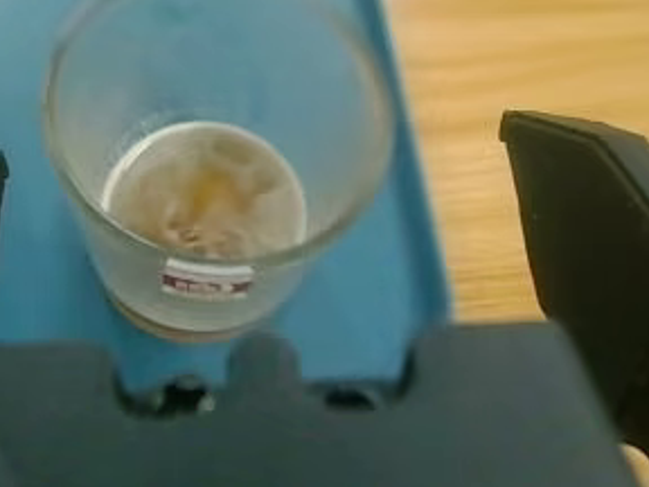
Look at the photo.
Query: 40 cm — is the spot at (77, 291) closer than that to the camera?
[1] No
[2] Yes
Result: [2]
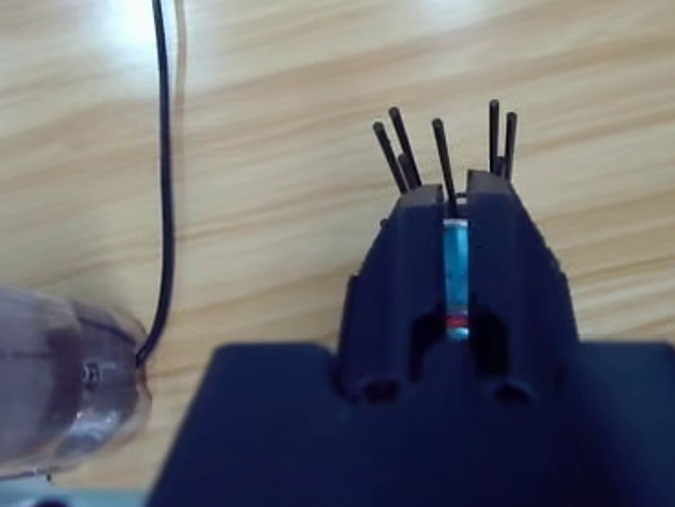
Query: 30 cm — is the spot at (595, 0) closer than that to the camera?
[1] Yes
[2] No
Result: [2]
